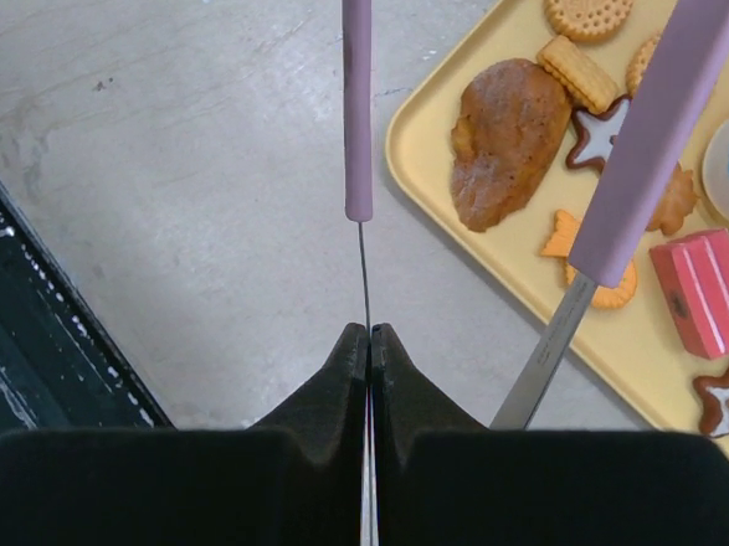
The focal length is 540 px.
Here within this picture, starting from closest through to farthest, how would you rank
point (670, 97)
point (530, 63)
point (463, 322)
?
point (670, 97) < point (530, 63) < point (463, 322)

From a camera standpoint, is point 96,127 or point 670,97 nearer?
point 670,97

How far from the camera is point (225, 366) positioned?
0.33 metres

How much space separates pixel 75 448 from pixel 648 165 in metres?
0.12

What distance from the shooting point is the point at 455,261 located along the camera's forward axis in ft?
1.05

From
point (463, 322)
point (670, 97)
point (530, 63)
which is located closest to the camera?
point (670, 97)

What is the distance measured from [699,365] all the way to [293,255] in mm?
249

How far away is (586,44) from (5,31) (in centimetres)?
35.1

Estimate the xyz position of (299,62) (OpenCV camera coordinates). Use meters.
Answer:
(-0.038, -0.125, 0.322)

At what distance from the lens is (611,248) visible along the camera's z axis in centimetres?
11.8

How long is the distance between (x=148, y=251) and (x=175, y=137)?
72 mm

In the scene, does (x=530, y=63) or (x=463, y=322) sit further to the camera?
(x=463, y=322)

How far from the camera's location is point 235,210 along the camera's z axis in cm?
33.0

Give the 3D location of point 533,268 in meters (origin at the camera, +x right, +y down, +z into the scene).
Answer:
(0.099, -0.003, 0.315)

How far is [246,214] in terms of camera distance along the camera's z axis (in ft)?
1.08

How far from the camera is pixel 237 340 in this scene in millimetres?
333

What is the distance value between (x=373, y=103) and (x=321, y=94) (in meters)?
0.03

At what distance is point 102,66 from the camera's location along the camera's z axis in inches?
13.07

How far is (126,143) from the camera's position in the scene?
1.092ft

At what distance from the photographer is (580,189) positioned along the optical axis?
12.24 inches

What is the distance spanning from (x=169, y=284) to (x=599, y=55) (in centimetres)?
28.9

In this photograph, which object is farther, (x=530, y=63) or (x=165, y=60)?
(x=165, y=60)

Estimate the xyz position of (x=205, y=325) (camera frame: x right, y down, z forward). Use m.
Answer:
(-0.098, 0.033, 0.334)
